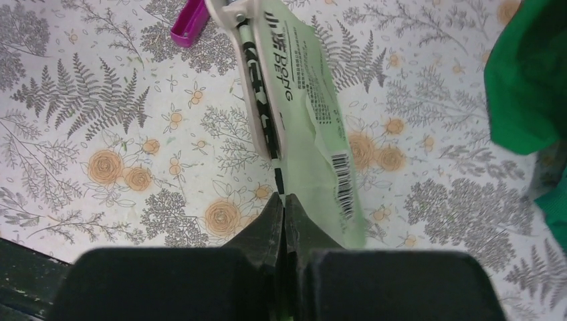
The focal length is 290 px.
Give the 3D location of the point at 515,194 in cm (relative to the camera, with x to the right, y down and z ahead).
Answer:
(27.2, 3.7, 34.0)

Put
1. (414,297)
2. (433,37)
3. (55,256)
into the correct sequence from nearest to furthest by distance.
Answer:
1. (414,297)
2. (55,256)
3. (433,37)

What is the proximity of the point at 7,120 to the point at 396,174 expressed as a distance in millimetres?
454

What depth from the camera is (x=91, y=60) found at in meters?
0.337

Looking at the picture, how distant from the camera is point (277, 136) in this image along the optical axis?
0.145 meters

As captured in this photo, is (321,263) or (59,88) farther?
(59,88)

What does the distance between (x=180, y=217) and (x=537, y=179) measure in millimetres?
423

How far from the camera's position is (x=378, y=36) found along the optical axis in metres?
0.350

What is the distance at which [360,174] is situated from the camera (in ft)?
1.105

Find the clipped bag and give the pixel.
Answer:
[314, 127]

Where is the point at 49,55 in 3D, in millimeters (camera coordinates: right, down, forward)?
(-279, -128, 336)

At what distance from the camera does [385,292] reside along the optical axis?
0.101ft

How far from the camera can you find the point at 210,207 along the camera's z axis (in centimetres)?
32.9

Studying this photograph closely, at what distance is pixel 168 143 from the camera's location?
33.3 centimetres

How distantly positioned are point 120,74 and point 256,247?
1.128 feet

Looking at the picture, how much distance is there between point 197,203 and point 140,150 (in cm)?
9.0

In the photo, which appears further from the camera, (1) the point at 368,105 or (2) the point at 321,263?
(1) the point at 368,105

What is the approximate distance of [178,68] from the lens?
1.114ft
